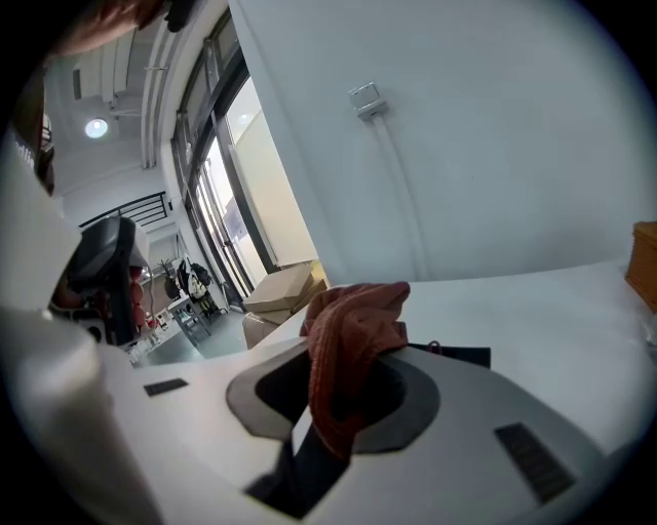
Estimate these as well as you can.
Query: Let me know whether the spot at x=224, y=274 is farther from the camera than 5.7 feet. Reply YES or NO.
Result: YES
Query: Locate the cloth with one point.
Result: x=354, y=329
